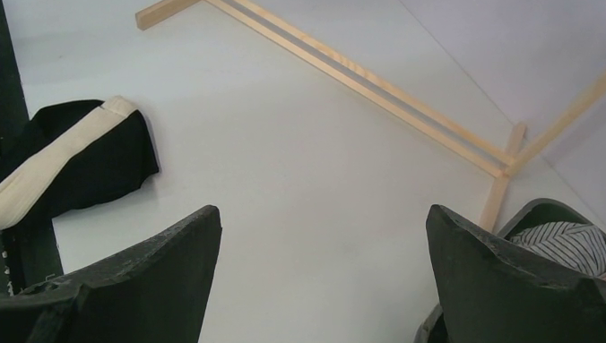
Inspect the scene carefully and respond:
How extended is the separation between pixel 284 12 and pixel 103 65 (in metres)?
0.324

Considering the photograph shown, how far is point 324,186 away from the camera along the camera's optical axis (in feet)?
1.649

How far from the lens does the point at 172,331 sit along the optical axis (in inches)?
4.11

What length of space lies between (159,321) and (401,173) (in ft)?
1.578

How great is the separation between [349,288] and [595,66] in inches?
19.27

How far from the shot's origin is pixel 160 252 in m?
0.099

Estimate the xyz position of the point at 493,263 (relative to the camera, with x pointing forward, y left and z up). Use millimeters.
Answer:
(89, -45, -22)

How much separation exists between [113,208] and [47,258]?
2.93 inches

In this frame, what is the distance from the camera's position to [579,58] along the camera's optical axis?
0.555 meters

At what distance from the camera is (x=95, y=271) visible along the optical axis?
9.0cm

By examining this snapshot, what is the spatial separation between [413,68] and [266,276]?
1.553ft

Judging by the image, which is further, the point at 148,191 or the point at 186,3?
the point at 186,3

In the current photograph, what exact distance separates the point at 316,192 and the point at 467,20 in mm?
479

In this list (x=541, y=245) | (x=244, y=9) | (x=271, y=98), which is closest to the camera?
(x=541, y=245)

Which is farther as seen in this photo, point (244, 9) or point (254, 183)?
point (244, 9)

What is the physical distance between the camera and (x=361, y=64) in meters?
0.671

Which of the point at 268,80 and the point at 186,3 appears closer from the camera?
the point at 268,80

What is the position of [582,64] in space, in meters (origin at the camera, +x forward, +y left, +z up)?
(0.554, -0.424, 0.163)

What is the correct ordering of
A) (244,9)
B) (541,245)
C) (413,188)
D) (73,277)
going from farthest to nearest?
(244,9), (413,188), (541,245), (73,277)

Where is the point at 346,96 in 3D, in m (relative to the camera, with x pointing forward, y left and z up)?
(0.615, -0.070, 0.120)

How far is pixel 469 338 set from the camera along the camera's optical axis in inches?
4.15

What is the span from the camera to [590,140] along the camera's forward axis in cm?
57.4

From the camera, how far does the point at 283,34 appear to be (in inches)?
26.04
